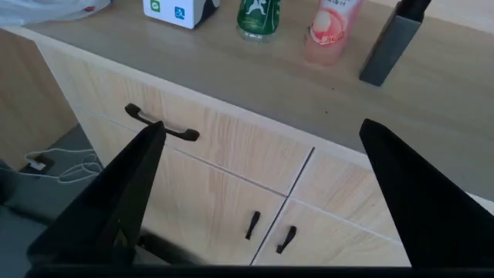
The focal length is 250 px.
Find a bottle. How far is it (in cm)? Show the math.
Pixel: (326, 35)
Edges: (312, 22), (348, 35)
Size in pixels = √((348 − 312)² + (35 − 22)²) = 38 px
True size ≈ 5.6 cm
Depth = focal length × true size ÷ size in pixels = 250 × 5.6 ÷ 38 = 36.8 cm
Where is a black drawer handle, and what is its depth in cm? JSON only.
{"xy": [292, 232], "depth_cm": 46.3}
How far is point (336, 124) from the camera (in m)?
0.337
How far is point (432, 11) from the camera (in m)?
0.581
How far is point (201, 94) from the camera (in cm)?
34.4
